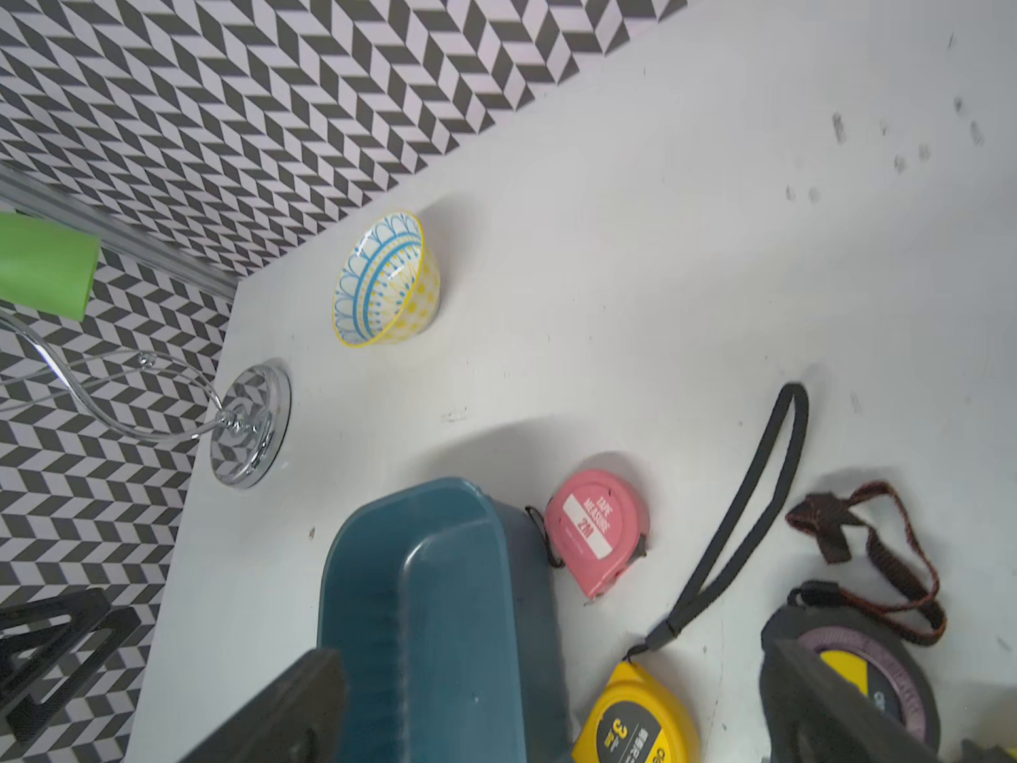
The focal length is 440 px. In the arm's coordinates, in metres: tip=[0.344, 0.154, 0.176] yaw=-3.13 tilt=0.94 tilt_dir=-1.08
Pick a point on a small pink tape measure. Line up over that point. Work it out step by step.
Small pink tape measure: pixel (598, 514)
Where the gripper would land: (698, 608)
Gap right in the picture: about -0.045 m
Gap up in the picture: about 0.046 m
Picture right, in the arm's axes = (cos(yaw), sin(yaw)) = (cos(-3.13), sin(-3.13)) = (-1.000, -0.012)
Picture up, in the arm's axes = (-sin(yaw), cos(yaw)) = (0.012, -1.000)
Move = gap right * picture right + gap up * picture up = -0.045 * (-1.000, -0.012) + 0.046 * (0.012, -1.000) = (0.046, -0.045) m
New position = tip + move = (0.344, 0.154) + (0.046, -0.045) = (0.390, 0.109) m
Distance to move = sqrt(0.046^2 + (-0.045)^2) = 0.064 m
Lined up to begin with (within 0.02 m)? 0.064 >= 0.02, so no
